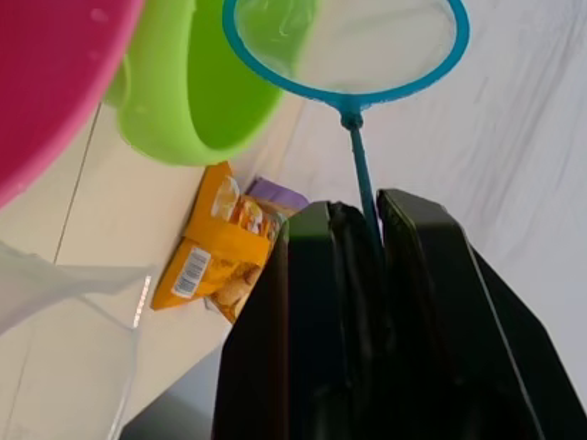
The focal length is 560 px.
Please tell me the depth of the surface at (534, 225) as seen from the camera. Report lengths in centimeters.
Depth: 65.4 cm.
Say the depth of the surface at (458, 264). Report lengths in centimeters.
Depth: 6.6 cm.
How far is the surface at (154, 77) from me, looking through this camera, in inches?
Approximately 6.7 in.
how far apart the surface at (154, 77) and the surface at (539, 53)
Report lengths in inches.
About 23.6 in, straight-line.
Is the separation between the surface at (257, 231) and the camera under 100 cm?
yes
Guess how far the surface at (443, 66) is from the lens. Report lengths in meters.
It's about 0.170 m away.
